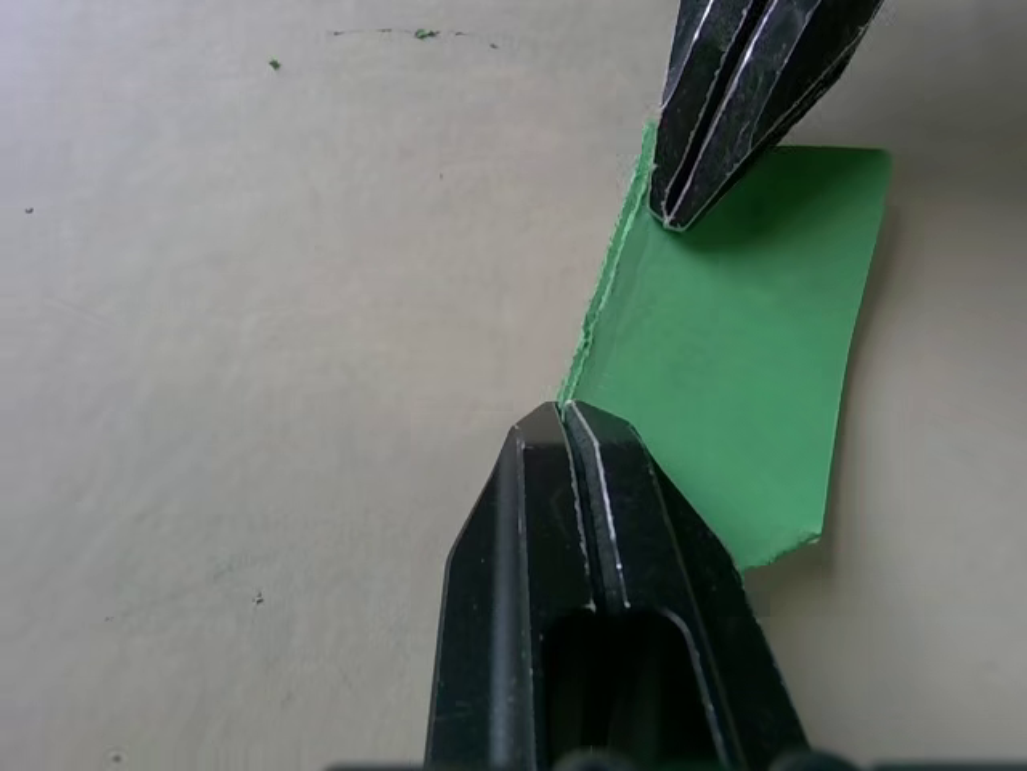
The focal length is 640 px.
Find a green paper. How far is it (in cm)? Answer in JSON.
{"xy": [718, 328], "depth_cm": 11.2}
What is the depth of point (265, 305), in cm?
11.0
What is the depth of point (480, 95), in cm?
13.4
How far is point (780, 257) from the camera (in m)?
0.117
